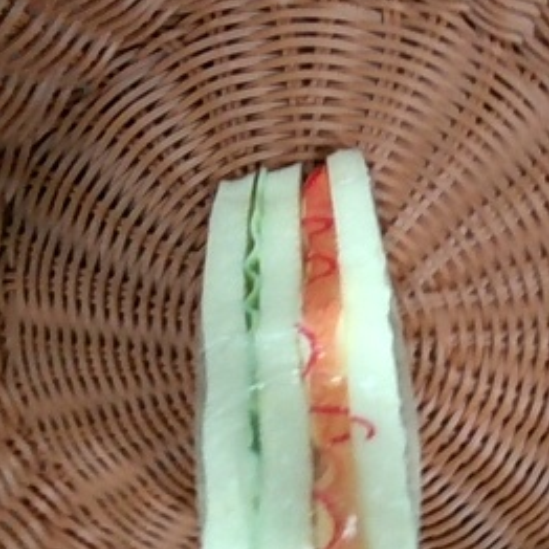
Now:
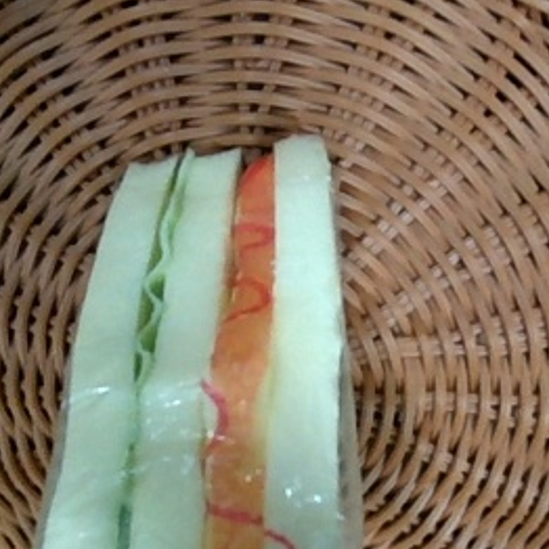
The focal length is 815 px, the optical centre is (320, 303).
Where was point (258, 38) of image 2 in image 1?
[306, 81]
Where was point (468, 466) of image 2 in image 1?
[488, 386]
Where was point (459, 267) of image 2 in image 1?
[468, 235]
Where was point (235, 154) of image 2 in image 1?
[297, 167]
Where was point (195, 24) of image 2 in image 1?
[258, 75]
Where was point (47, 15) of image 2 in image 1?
[147, 79]
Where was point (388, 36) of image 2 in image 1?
[400, 71]
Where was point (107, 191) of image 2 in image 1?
[203, 203]
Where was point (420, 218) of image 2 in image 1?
[435, 202]
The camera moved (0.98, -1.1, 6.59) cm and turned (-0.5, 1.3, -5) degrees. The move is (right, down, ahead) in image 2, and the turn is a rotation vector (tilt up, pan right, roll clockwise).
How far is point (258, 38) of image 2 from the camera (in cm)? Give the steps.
In image 1: (306, 81)
Lens distortion: small
Without the rotation = (306, 81) rotated by (0.5, -1.3, 5) degrees = (307, 72)
Parallax in x = 307 − 258 = 49 px
Pixels from centre = 307 − 320 = -13 px
Depth = (focal length × move right − pixels from centre × move ahead) ÷ parallax = (815 × 0.98 − (-13) × 6.59) ÷ 49 = (798.7 − (-85.67)) ÷ 49 = 884.37 ÷ 49 = 18.0 cm
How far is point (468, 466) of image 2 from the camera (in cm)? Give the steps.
In image 1: (488, 386)
Lens distortion: small
Without the rotation = (488, 386) rotated by (0.5, -1.3, 5) degrees = (461, 392)
Parallax in y = 392 − 466 = -74 px
Pixels from centre = 392 − 303 = 89 px
Depth = (focal length × move down − pixels from centre × move ahead) ÷ parallax = (815 × (-1.1) − 89 × 6.59) ÷ (-74) = (-896.5 − 586.51) ÷ (-74) = -1483.01 ÷ (-74) = 20.0 cm
